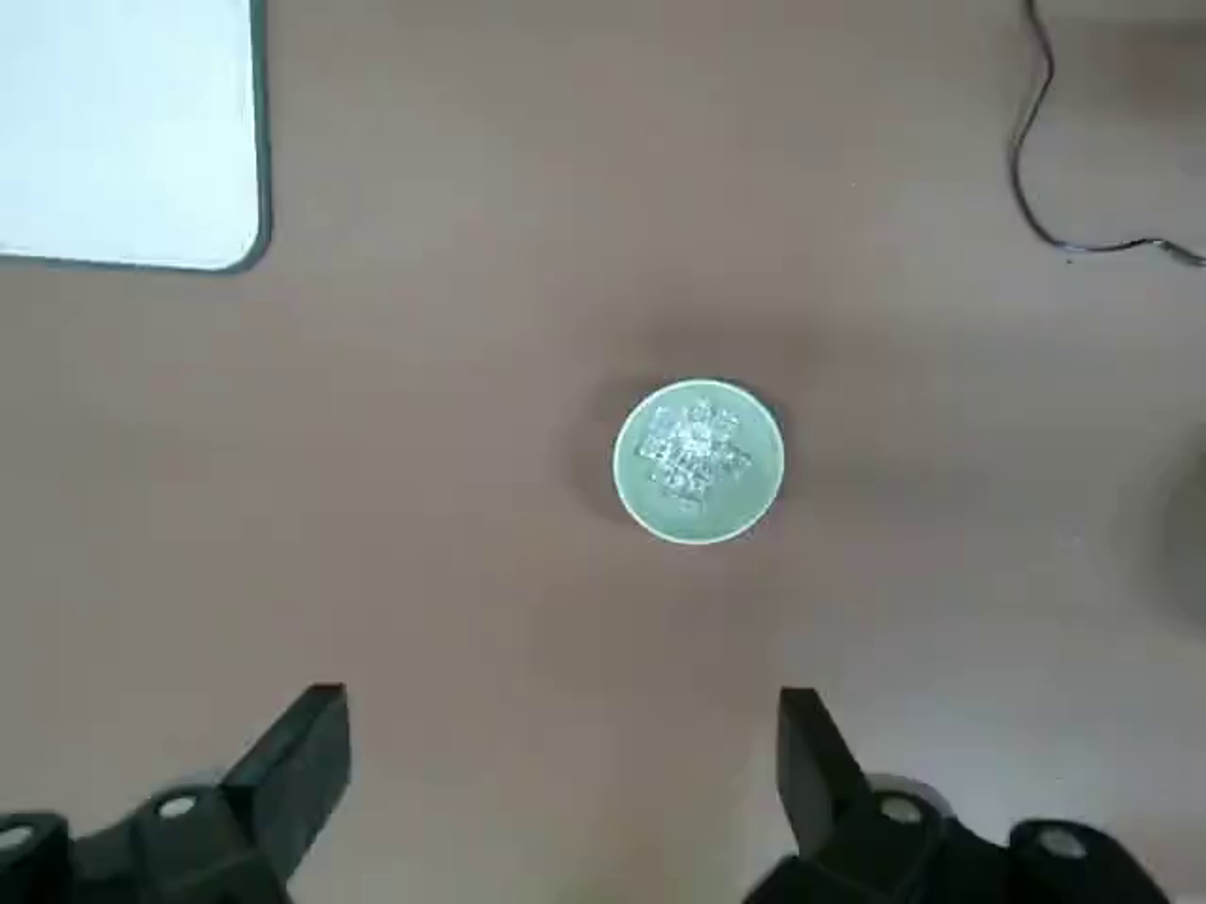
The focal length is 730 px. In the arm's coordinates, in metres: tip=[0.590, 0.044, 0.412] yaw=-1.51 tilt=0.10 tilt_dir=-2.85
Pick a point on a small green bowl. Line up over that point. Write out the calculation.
Small green bowl: at (739, 503)
Spot straight below the gripper: (591, 407)
Offset right in the picture ≈ 0.107 m
Offset up in the picture ≈ -0.065 m
Picture right, in the arm's axes = (cos(yaw), sin(yaw)) = (cos(-1.51), sin(-1.51)) = (0.061, -0.998)
Picture up, in the arm's axes = (-sin(yaw), cos(yaw)) = (0.998, 0.061)
Move = offset right * picture right + offset up * picture up = 0.107 * (0.061, -0.998) + (-0.065) * (0.998, 0.061) = (-0.058, -0.111) m
New position = tip + move = (0.590, 0.044) + (-0.058, -0.111) = (0.532, -0.067) m
Distance to move = sqrt((-0.058)^2 + (-0.111)^2) = 0.125 m
Lined up already (within 0.02 m)? 0.125 >= 0.02, so no
